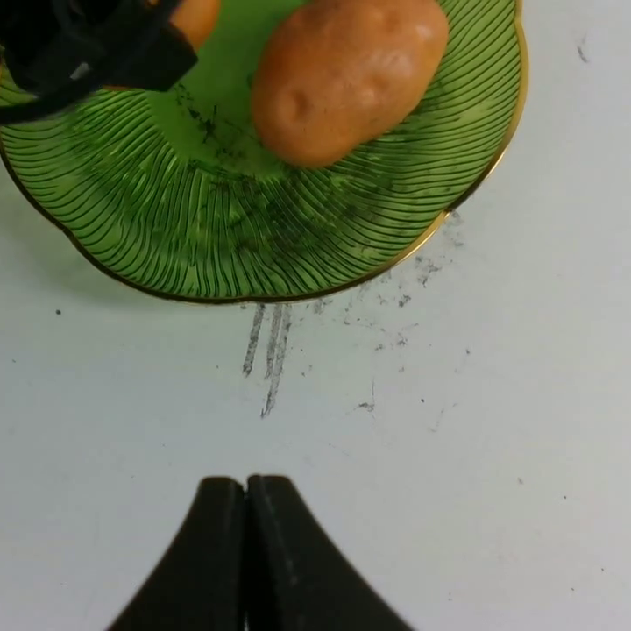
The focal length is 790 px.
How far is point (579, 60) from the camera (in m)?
0.387
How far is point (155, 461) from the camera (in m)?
0.383
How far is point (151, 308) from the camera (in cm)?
39.7
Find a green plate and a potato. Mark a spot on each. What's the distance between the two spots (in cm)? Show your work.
Green plate: at (211, 224), depth ≈ 39.3 cm
Potato: at (351, 55), depth ≈ 33.9 cm
Difference in the image plane ≈ 8.8 cm
Depth difference = 39.3 − 33.9 = 5.4 cm
Straight-line distance = √(difference in the image plane² + depth difference²) = √(8.8² + 5.4²) = 10.3 cm
